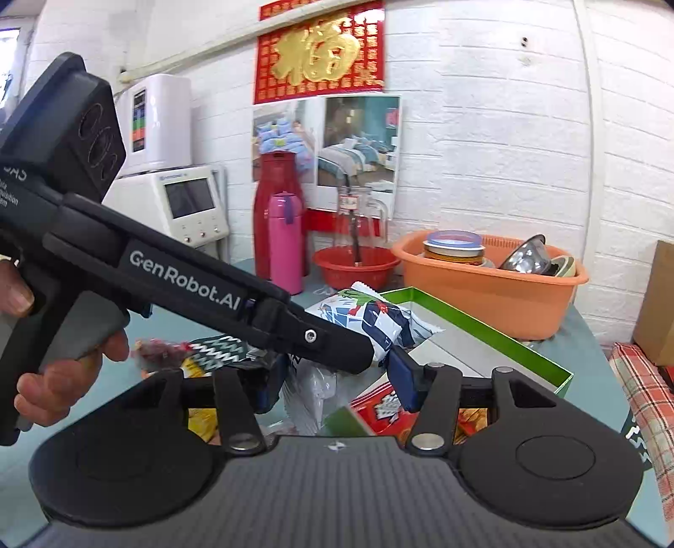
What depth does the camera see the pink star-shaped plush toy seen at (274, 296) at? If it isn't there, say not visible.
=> not visible
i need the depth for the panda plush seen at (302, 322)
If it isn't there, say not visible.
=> not visible
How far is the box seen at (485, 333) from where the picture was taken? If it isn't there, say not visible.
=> In this image, the depth of the box seen at (485, 333) is roughly 35.0 centimetres.
